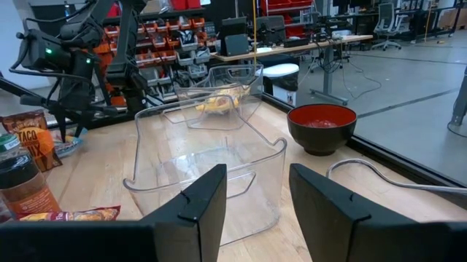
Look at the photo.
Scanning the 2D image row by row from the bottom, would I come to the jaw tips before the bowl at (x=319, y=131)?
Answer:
Yes.
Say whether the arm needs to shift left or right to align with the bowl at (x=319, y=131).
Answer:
For the bowl at (x=319, y=131), it's right.
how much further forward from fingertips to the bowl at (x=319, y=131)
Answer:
Roughly 0.249 m ahead of the tips.
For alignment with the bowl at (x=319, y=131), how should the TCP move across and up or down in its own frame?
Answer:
You'd move 0.121 m to the right and 0.073 m down.
